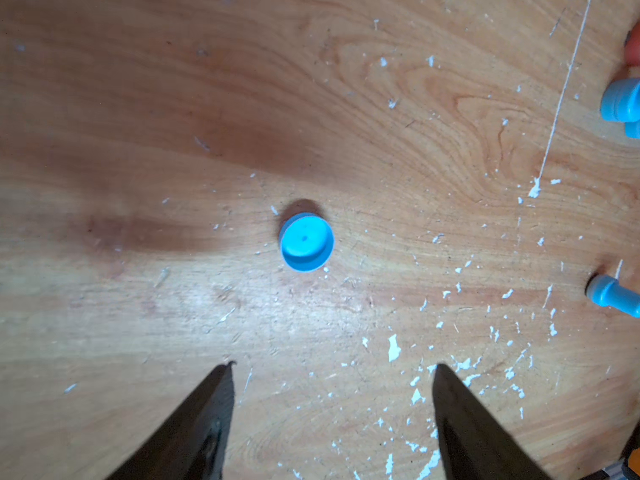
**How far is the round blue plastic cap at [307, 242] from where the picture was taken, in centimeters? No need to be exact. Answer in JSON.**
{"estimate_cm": 14}

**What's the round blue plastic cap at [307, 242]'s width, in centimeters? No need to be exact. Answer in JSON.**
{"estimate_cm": 3}

